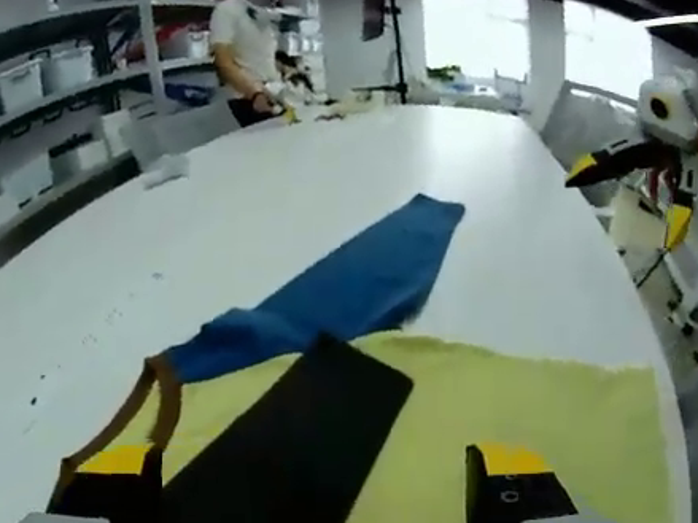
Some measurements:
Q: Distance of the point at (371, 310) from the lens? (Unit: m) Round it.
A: 0.30 meters
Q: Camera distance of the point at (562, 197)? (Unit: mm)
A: 540 millimeters
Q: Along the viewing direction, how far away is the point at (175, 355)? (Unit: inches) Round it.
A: 10 inches
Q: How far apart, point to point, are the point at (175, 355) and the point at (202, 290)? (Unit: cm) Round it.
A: 11 centimeters
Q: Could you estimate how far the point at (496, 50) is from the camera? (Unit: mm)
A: 4156 millimeters
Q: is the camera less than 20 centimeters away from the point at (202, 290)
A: No
